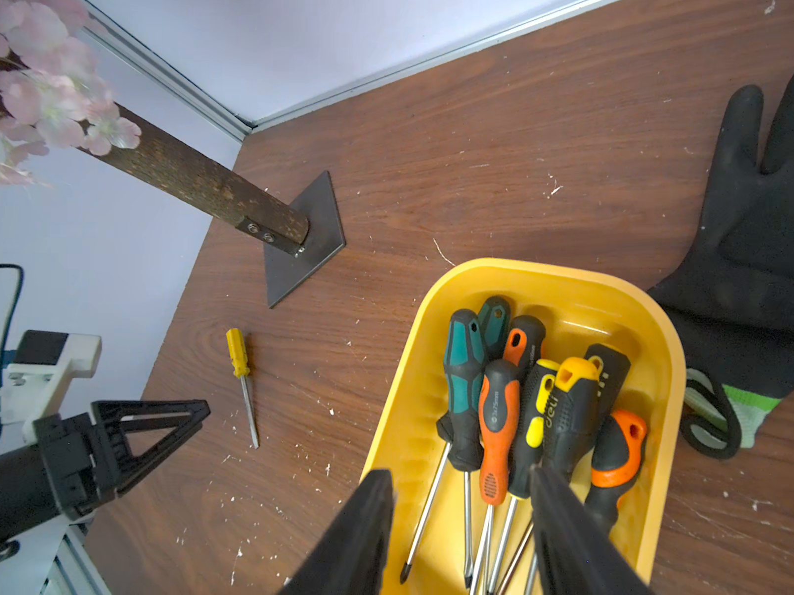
1. Can you tell me the distance from the gripper's fingers to the black glove at (780, 246) (centimeters)?
The black glove at (780, 246) is 23.1 cm away.
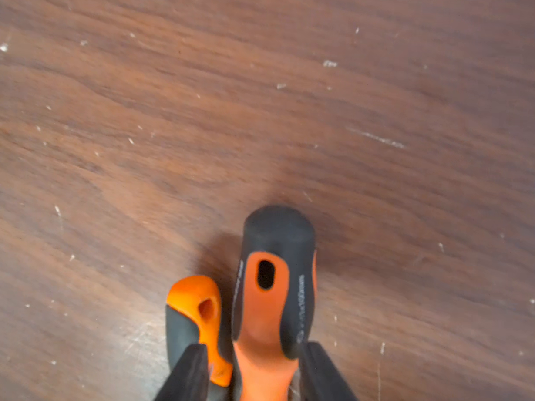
2. Can you tell me the distance from the gripper's fingers to the larger orange-handled screwdriver at (266, 320) (centimeters)?
The larger orange-handled screwdriver at (266, 320) is 1.3 cm away.
